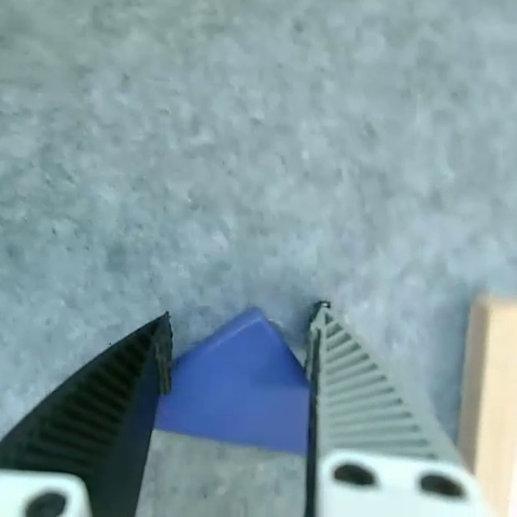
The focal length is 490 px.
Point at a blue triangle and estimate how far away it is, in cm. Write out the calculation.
Position in the image: (241, 387)
Opposite edges: (230, 441), (252, 309)
Span in pixels = sqrt((252 - 230)^2 + (441 - 309)^2) = 134 px
True span: about 3.4 cm
Distance = focal length * true span / span in pixels = 490 * 3.4 / 134 = 12.4 cm
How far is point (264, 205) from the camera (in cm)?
10.9
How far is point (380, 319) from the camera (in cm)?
11.3
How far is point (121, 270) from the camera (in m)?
0.115
